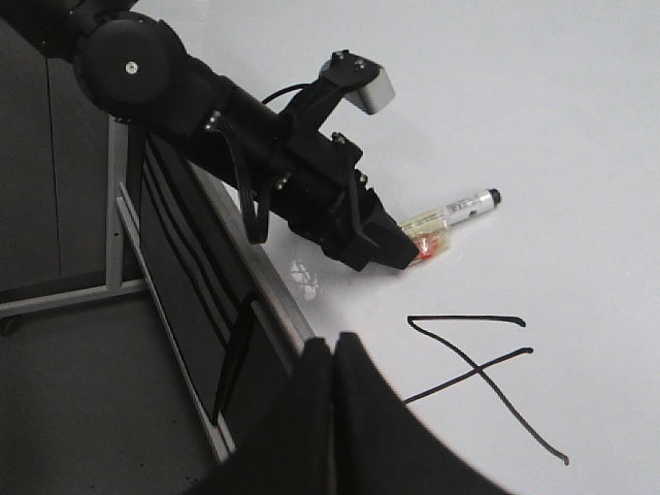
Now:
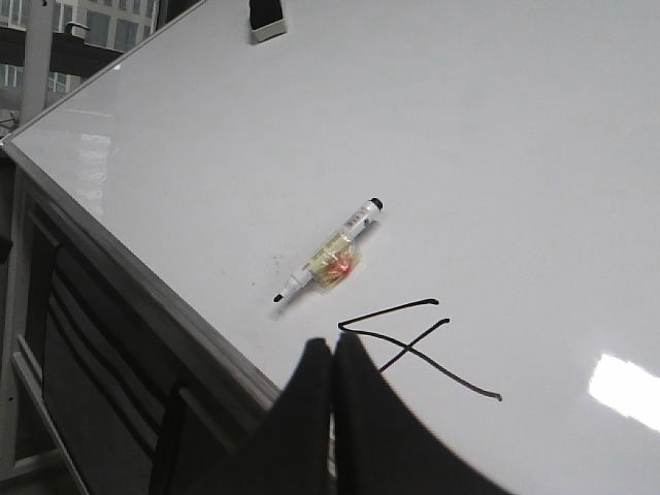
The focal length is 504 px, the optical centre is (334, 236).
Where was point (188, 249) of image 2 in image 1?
hidden
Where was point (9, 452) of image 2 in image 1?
[118, 273]
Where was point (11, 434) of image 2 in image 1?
[118, 261]
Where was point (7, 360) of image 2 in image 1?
[112, 201]
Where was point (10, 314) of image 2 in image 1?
[112, 162]
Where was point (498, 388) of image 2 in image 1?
[567, 448]
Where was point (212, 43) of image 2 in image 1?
out of view
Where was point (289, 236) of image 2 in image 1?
hidden
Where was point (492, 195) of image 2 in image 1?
[629, 197]
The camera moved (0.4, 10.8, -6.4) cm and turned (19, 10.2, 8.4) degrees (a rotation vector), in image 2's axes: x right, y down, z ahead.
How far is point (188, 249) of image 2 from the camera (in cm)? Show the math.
Match in image 1: hidden, so can't triangulate
Depth ≈ 53.1 cm
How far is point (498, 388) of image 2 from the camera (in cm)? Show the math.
Match in image 1: (567, 448)
Lens distortion: small
Without the rotation = (567, 448) rotated by (-19, -10.2, -8.4) degrees = (545, 619)
Shift in y = 619 - 388 = 231 px
Pixels from centre = 619 - 236 = 383 px
Depth = (focal length · move down - pixels from centre · move ahead) / shift = (504 · 10.8 - 383 · (-6.4)) / 231 = (5443.2 - (-2451.2)) / 231 = 7894.4 / 231 = 34.2 cm
